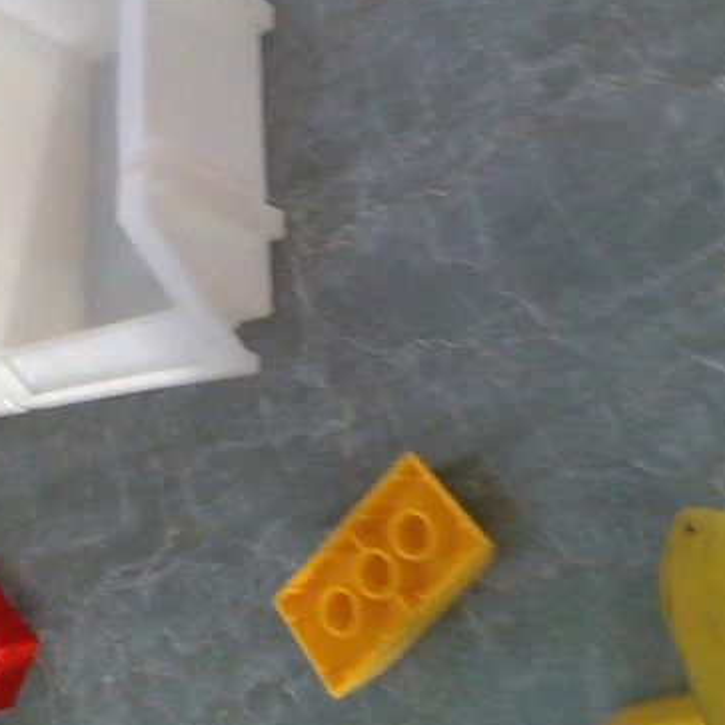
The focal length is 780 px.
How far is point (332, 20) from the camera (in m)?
0.30
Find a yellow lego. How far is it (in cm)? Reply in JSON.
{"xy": [408, 550], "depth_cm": 21.3}
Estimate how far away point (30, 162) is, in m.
0.34
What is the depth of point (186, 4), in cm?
27.3
